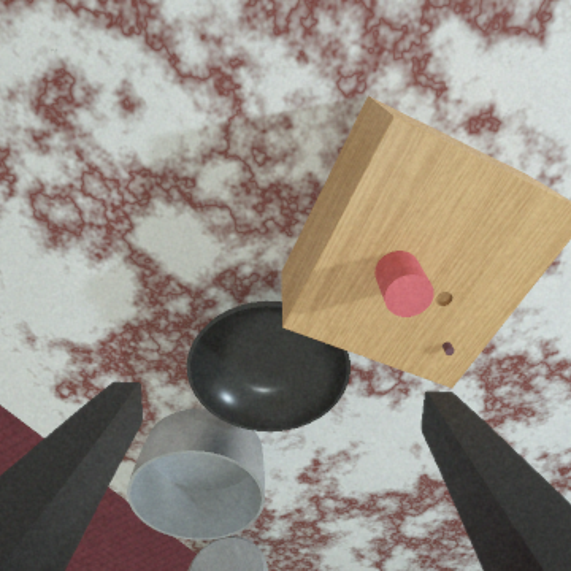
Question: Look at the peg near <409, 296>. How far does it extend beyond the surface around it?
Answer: 0.030 m.

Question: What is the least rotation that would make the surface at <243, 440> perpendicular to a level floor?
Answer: 5 deg.

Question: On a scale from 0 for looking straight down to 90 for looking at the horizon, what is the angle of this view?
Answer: 29 deg.

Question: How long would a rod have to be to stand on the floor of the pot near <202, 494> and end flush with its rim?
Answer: 0.050 m.

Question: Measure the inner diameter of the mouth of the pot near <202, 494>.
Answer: 0.114 m.

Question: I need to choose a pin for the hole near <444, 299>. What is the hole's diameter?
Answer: 0.010 m.

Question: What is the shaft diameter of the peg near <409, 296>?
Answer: 0.026 m.

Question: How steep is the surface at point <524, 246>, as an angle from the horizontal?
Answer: 0 deg.

